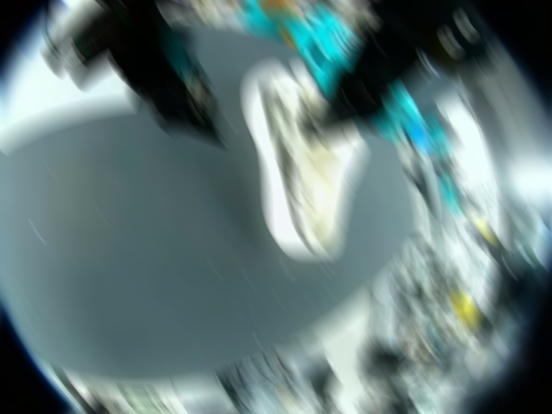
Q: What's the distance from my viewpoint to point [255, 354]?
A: 0.163 meters
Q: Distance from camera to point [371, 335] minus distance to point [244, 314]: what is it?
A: 1.172 meters
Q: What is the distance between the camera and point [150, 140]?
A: 0.165 meters
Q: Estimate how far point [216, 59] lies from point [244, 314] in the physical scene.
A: 0.381 meters
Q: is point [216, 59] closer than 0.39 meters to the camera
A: Yes
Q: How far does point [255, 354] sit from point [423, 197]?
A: 1.284 meters
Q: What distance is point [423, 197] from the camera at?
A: 0.880 meters
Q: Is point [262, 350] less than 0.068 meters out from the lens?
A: No
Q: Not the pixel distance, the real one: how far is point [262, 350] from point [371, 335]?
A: 2.103 meters
